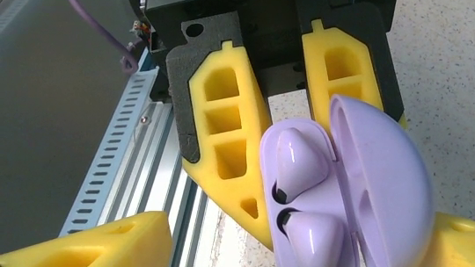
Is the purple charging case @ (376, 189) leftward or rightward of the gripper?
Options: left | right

right

